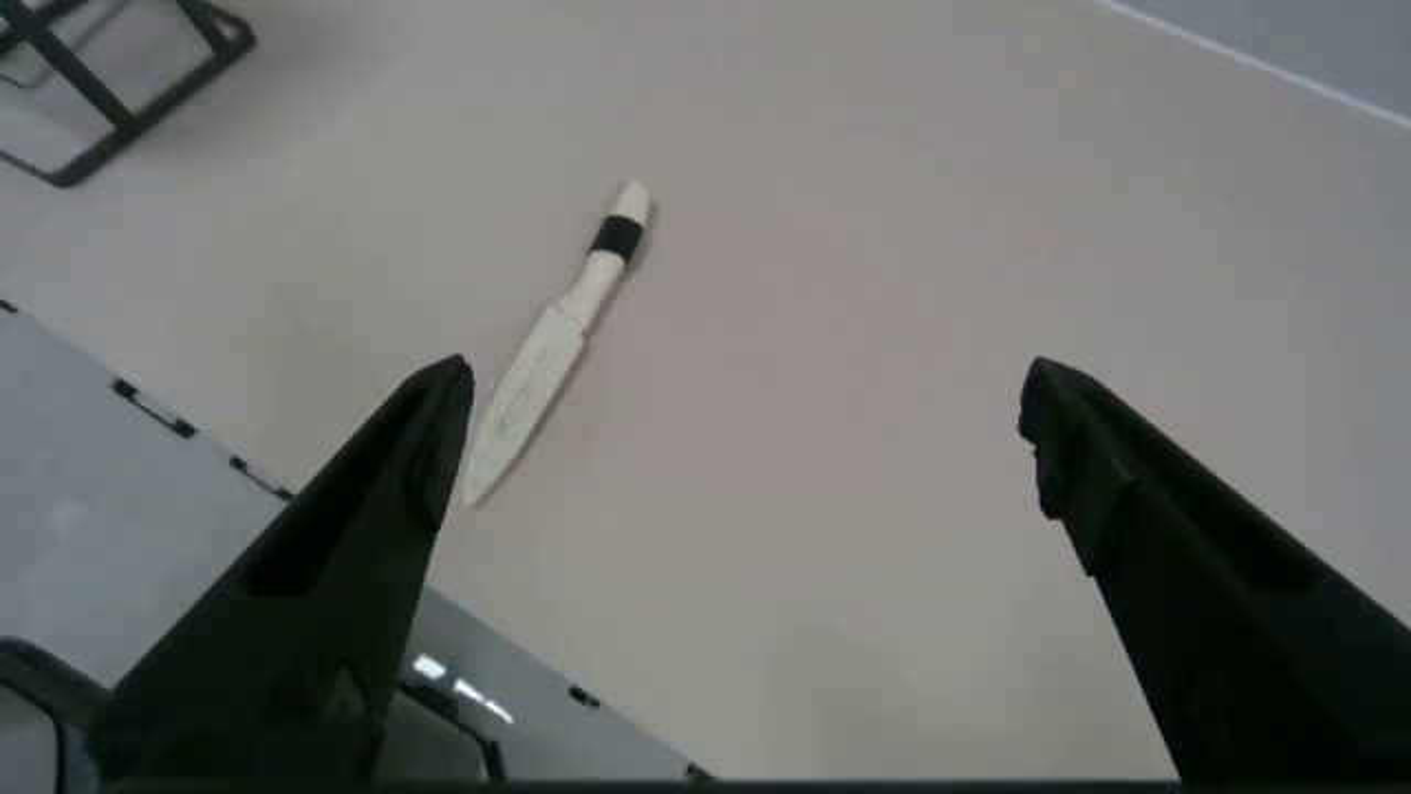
Ignore everything else; how wide is the knife @ [558, 351]? Roughly is fine.
Answer:
Something like 3 cm.
Need the knife @ [558, 351]'s length. Roughly is fine.
Answer:
I make the knife @ [558, 351] about 19 cm.
What's the depth of the knife @ [558, 351] in this frame? Roughly is fine.
Answer:
Looks like 37 cm.
